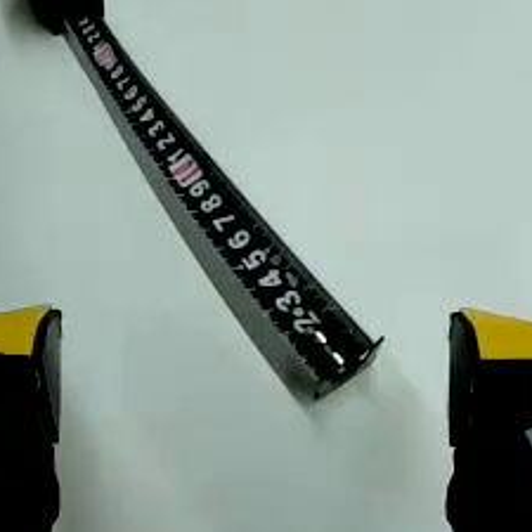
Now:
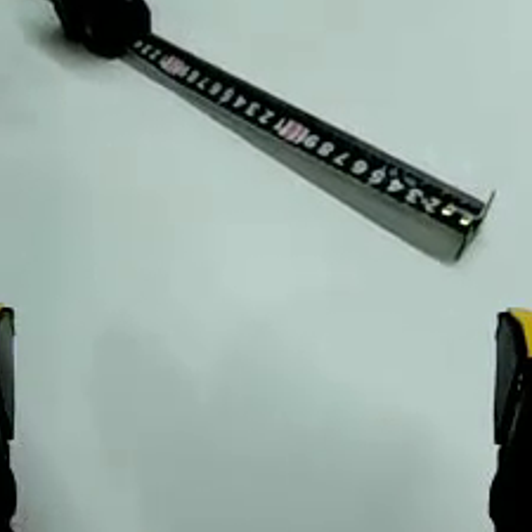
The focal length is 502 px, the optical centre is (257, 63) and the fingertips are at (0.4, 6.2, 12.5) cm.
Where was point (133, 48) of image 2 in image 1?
[76, 26]
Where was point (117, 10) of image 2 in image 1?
out of view
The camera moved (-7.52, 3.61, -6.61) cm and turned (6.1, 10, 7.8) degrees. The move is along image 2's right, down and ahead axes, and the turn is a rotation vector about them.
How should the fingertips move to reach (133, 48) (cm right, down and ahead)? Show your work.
In image 1: (76, 26)
Lens distortion: small
Without the rotation = (76, 26) rotated by (-6.1, -10, -7.8) degrees = (-31, 112)
Parallax in x = -31 - 133 = -164 px
Pixels from centre = -31 - 257 = -288 px
Depth = (focal length * move right - pixels from centre * move ahead) / parallax = (502 * (-7.52) - (-288) * (-6.61)) / (-164) = (-3775.04 - 1903.68) / (-164) = -5678.72 / (-164) = 34.6 cm
Right of the camera ≈ -8.7 cm
Down from the camera ≈ -1.0 cm
Offset = (right, down, depth) - fingertips = (-8.7, -1.0, 34.6) - (0.4, 6.2, 12.5) = (-9.1, -7.2, 22.1) cm
Between the fingers? no
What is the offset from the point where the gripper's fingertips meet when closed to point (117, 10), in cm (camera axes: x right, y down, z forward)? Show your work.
In image 1: out of view, so can't triangulate
Depth by eye ≈ 33.4 cm
Right of the camera ≈ -9.7 cm
Down from the camera ≈ -3.6 cm
Offset = (right, down, depth) - fingertips = (-9.7, -3.6, 33.4) - (0.4, 6.2, 12.5) = (-10.1, -9.8, 20.9) cm
Between the fingers? no
